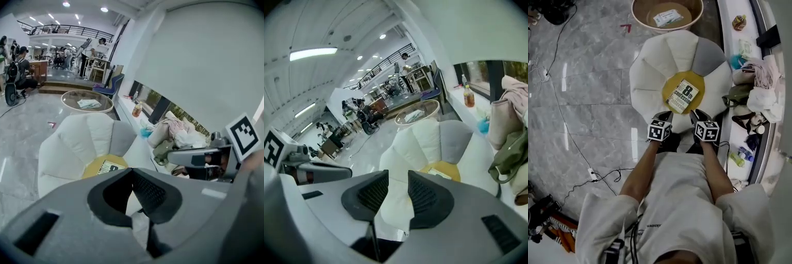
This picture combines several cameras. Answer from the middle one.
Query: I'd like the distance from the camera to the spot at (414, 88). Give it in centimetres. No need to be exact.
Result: It's about 248 centimetres away.
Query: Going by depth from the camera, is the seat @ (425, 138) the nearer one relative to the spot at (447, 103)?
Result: Yes.
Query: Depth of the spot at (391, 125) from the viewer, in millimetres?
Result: 2025 millimetres or so.
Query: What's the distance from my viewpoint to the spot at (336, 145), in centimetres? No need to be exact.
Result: It's 256 centimetres away.
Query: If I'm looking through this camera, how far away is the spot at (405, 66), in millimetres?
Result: The depth is 2245 millimetres.
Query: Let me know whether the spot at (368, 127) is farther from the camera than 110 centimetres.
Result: Yes.
